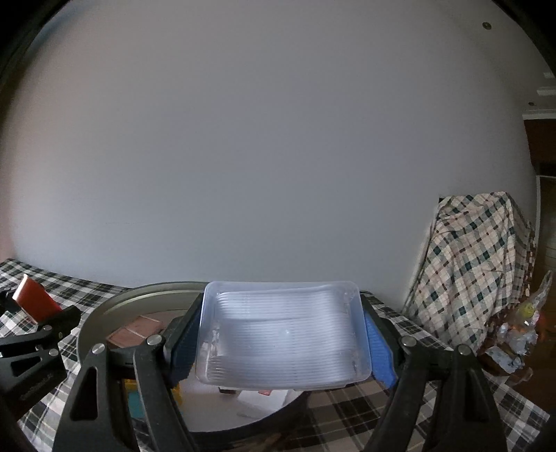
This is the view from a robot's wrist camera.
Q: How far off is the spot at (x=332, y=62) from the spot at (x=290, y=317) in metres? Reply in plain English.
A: Straight-line distance, the spot at (x=290, y=317) to the spot at (x=332, y=62): 0.549 m.
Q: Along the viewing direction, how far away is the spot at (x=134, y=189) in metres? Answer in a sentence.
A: The range from the camera to the spot at (x=134, y=189) is 0.349 m.
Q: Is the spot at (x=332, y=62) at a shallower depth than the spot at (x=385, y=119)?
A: Yes
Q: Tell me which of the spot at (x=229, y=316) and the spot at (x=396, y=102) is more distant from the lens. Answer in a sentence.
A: Between the spot at (x=396, y=102) and the spot at (x=229, y=316), the one that lies farther from the camera is the spot at (x=396, y=102).
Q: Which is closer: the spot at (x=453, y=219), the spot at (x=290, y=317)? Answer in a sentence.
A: In the comparison between the spot at (x=453, y=219) and the spot at (x=290, y=317), the closer to the camera is the spot at (x=290, y=317).
